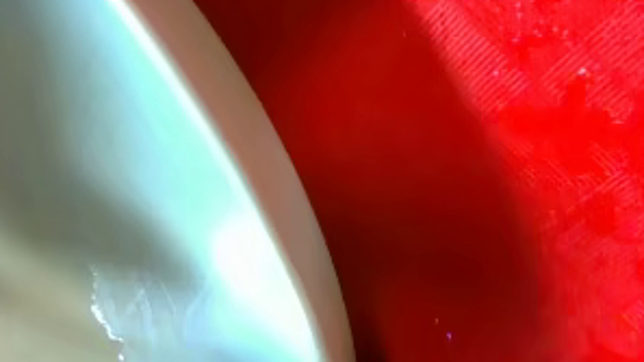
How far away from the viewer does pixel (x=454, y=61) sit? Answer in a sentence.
The z-distance from the camera to pixel (x=454, y=61) is 72 millimetres.

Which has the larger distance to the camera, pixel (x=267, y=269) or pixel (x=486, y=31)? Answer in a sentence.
Between pixel (x=267, y=269) and pixel (x=486, y=31), the more distant from the lens is pixel (x=267, y=269).

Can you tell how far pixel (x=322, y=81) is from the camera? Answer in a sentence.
Pixel (x=322, y=81) has a depth from the camera of 80 millimetres.

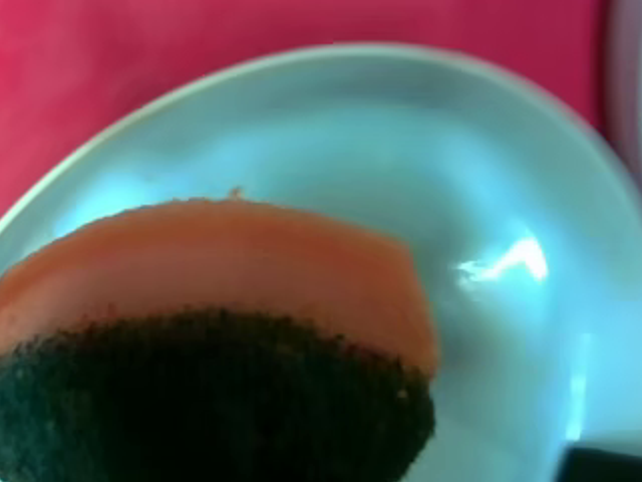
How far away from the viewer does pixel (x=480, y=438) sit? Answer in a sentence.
The z-distance from the camera to pixel (x=480, y=438) is 184 millimetres.

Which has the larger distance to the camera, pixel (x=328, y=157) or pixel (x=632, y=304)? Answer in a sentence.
Between pixel (x=328, y=157) and pixel (x=632, y=304), the more distant from the lens is pixel (x=632, y=304).

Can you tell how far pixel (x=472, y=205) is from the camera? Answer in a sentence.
Pixel (x=472, y=205) has a depth from the camera of 163 millimetres.

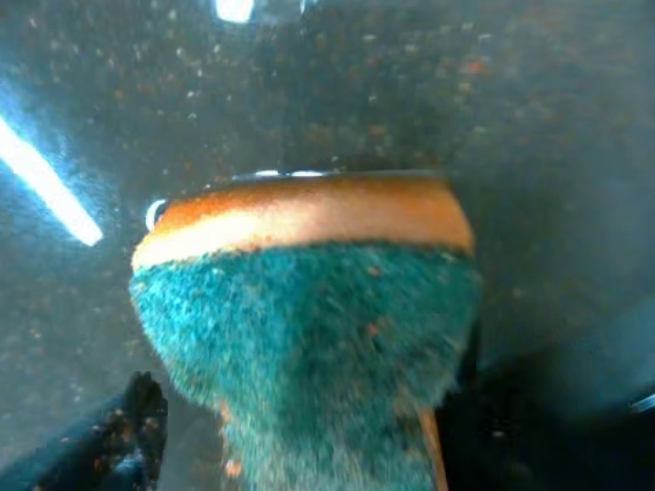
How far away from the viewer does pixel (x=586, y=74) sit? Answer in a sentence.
The z-distance from the camera to pixel (x=586, y=74) is 81 millimetres.

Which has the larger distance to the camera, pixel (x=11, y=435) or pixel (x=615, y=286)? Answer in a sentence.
Between pixel (x=11, y=435) and pixel (x=615, y=286), the more distant from the lens is pixel (x=11, y=435).

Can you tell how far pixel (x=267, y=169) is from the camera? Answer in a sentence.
Pixel (x=267, y=169) has a depth from the camera of 90 millimetres.

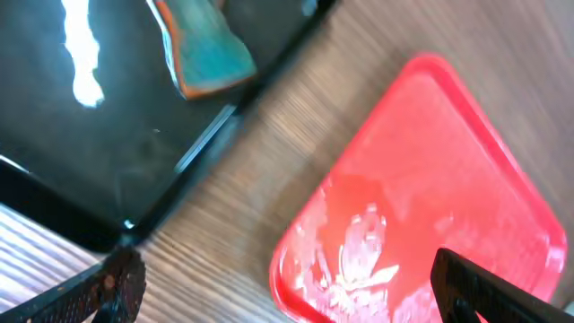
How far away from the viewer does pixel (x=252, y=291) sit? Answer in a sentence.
The z-distance from the camera to pixel (x=252, y=291) is 255 millimetres.

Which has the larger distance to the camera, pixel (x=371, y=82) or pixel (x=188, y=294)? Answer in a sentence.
Between pixel (x=371, y=82) and pixel (x=188, y=294), the more distant from the lens is pixel (x=371, y=82).

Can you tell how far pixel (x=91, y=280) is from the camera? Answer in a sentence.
Pixel (x=91, y=280) has a depth from the camera of 74 millimetres.

